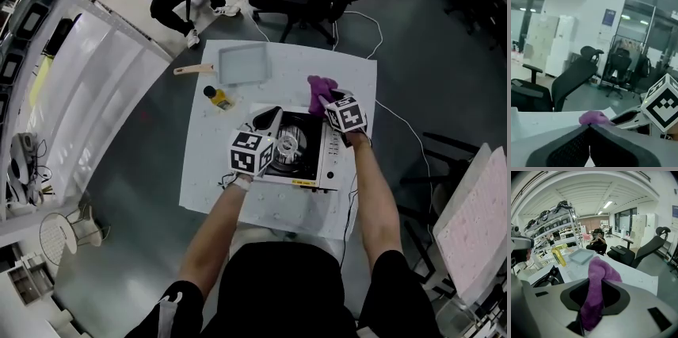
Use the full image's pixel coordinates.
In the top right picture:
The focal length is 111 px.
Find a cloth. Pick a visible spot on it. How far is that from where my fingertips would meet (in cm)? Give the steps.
Where the fingertips would meet: at (593, 121), depth ~ 11.0 cm
Cloth: at (595, 117), depth ~ 25.7 cm
Ahead = object depth - fingertip depth = 25.7 - 11.0 = 14.7 cm
Right of the fingertips ~ 1.3 cm
Down from the fingertips ~ 6.2 cm
Total distance = sqrt(ahead**2 + right**2 + down**2) = sqrt(14.7**2 + 1.3**2 + 6.2**2) = 16.0 cm
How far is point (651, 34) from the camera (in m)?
2.935
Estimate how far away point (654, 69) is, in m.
3.089
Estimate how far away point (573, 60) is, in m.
3.225
